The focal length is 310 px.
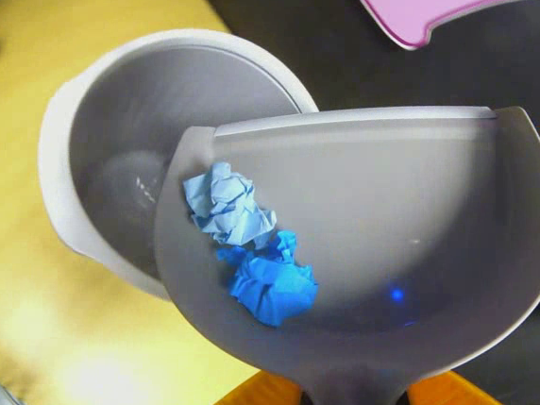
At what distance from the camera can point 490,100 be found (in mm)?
252

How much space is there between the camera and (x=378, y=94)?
34.7 centimetres

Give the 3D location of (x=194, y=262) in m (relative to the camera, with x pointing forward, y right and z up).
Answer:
(0.152, -0.041, -0.034)

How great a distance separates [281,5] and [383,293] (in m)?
0.40

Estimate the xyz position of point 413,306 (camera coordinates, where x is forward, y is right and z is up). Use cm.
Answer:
(12.9, 7.0, -5.9)

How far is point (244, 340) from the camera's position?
0.405 ft

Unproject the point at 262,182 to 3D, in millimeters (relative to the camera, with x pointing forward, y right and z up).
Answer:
(172, -4, 13)

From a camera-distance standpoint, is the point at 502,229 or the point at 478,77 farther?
the point at 478,77

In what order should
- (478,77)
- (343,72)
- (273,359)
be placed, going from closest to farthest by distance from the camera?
(273,359)
(478,77)
(343,72)

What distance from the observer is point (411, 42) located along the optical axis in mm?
273

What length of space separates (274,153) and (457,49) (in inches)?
10.09

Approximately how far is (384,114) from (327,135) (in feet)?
0.11

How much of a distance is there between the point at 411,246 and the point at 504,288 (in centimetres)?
5.5

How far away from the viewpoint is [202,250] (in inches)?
6.36

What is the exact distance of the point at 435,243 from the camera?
0.452 feet

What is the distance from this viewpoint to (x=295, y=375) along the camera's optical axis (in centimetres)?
10.1

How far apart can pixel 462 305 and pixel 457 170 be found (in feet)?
0.27

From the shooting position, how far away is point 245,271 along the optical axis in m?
0.15

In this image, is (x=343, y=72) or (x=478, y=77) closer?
(x=478, y=77)

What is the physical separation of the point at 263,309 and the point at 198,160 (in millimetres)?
102

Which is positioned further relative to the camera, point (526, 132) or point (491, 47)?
point (491, 47)

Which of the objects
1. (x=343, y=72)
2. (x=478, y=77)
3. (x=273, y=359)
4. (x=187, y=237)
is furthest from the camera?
(x=343, y=72)

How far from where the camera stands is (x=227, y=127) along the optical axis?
0.18 m
